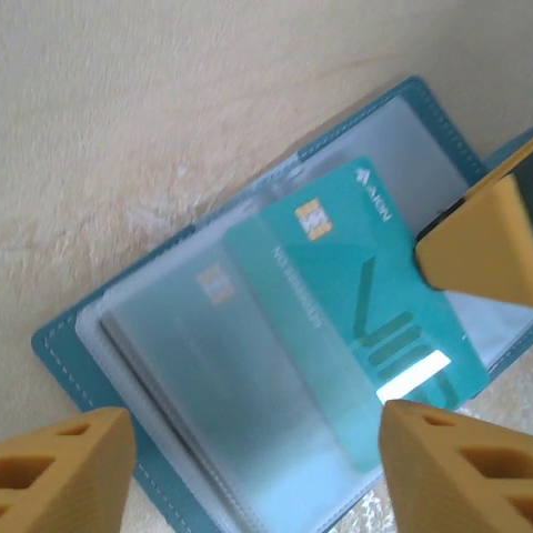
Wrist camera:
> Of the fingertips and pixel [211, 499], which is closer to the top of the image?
the fingertips
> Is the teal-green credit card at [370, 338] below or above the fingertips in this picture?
above
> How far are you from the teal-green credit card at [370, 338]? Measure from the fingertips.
5.6 cm
